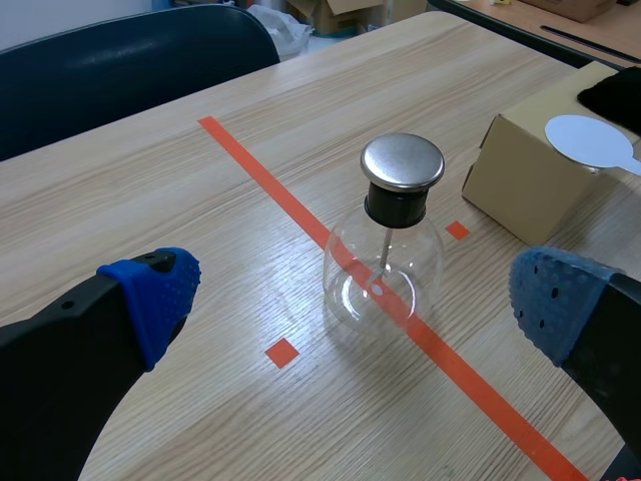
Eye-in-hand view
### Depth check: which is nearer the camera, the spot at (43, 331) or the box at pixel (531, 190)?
the spot at (43, 331)

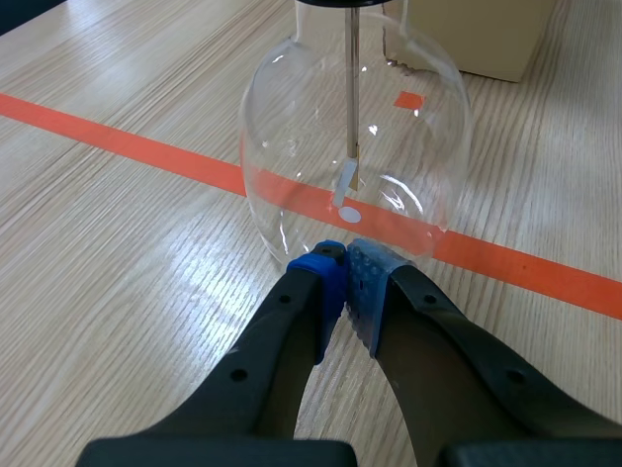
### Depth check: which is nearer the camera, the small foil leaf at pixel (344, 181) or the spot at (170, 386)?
the spot at (170, 386)

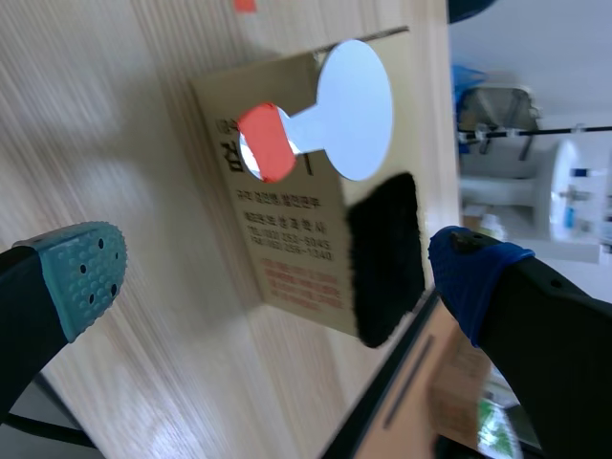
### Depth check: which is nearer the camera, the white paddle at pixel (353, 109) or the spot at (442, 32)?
the white paddle at pixel (353, 109)

